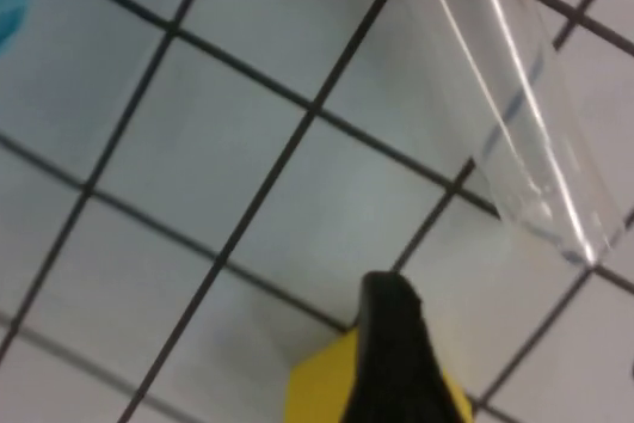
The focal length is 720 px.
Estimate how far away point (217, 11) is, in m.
0.184
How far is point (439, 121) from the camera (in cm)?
18.4
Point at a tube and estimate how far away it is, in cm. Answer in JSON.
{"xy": [481, 53], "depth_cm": 17.9}
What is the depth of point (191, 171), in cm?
19.5
